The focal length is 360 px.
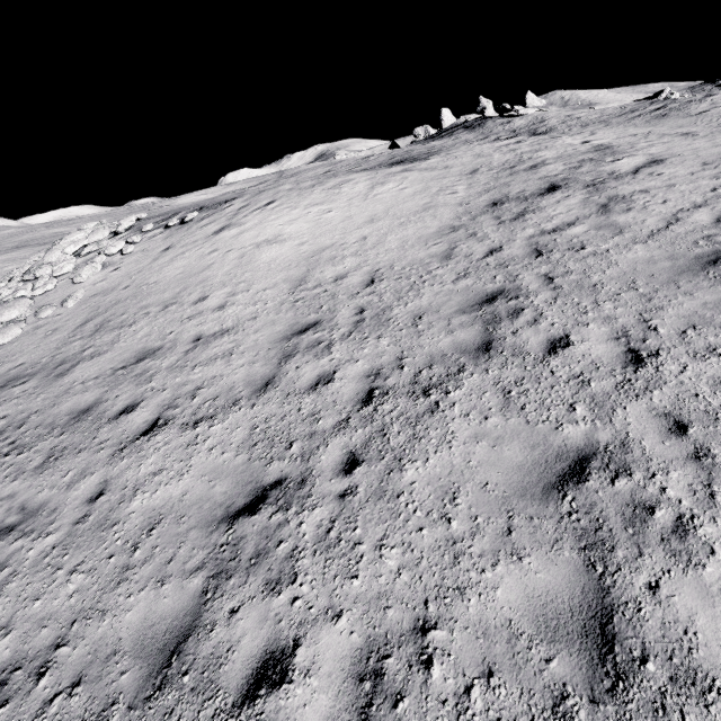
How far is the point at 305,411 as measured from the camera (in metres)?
6.16

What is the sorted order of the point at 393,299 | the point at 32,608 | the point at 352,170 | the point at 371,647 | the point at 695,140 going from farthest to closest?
1. the point at 352,170
2. the point at 695,140
3. the point at 393,299
4. the point at 32,608
5. the point at 371,647

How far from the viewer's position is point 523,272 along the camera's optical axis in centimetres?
818

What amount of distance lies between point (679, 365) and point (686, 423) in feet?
3.75

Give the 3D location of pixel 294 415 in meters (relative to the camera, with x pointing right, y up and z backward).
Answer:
(-1.12, -0.93, -6.15)

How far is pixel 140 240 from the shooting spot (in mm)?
15859

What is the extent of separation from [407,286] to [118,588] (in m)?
7.53

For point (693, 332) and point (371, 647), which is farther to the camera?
point (693, 332)

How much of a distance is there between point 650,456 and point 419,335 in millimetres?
4020

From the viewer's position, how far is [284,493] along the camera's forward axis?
16.3 feet

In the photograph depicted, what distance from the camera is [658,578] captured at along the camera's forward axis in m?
3.29

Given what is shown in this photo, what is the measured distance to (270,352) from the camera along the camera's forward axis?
7797mm

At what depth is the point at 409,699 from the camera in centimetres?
305

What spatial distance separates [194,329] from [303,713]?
828 cm

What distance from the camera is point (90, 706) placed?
11.6 ft

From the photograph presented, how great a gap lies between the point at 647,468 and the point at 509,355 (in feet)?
8.15

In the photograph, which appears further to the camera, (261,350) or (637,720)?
(261,350)

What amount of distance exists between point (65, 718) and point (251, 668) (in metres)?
1.89

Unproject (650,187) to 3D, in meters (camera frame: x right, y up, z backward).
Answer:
(8.57, 5.11, -10.65)

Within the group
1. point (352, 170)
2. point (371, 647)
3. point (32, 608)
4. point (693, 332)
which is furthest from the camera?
point (352, 170)

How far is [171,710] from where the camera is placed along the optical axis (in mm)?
3367

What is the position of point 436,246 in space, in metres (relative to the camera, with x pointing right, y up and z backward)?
(2.15, 3.24, -10.21)

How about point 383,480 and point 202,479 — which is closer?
point 383,480
